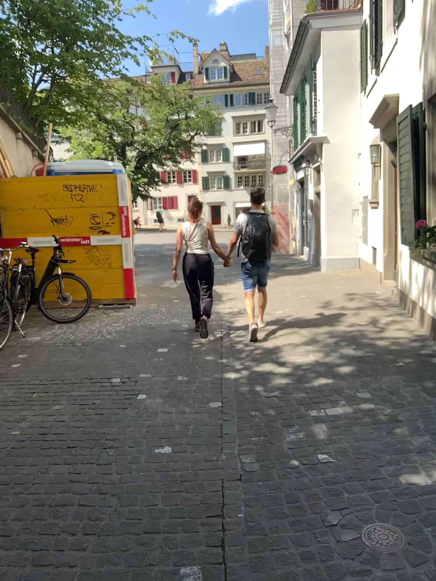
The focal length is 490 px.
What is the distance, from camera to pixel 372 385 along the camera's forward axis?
3832mm

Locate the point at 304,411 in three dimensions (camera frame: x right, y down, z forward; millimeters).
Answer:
(616, 881, 3518)

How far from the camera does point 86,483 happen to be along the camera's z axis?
8.79ft

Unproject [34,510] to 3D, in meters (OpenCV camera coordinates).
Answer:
(-0.93, 1.11, 2.44)

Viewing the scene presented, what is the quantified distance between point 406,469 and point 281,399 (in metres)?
1.27

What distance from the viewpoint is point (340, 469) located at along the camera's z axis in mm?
2680

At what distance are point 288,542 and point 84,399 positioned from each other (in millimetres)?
2233

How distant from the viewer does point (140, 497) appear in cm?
255

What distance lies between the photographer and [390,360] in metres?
4.36

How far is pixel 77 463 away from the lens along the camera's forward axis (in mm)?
2900

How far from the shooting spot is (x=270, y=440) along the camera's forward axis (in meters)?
3.11

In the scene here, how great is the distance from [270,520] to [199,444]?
2.90 ft

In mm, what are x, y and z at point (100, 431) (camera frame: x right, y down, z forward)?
(-811, 971, 3322)

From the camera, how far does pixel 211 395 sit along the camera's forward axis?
13.0ft

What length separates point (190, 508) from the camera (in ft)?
8.01

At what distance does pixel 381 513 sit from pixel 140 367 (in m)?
2.86
